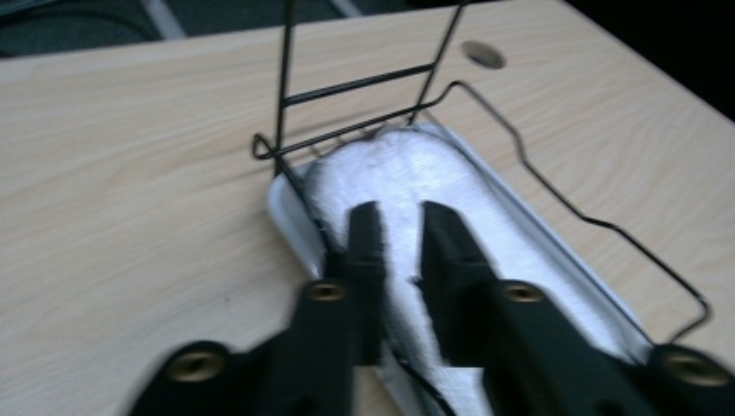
Query: I want to know how far pixel 236,245 is from the camera. Answer in mm. Just the number.
Result: 196
Query: In this picture, how far from the camera is pixel 108,266? Answer in mm. Just the number.
Result: 174
Query: Distance from camera to pixel 437,217: does it exceed 40mm? (Y/N)
Result: Y
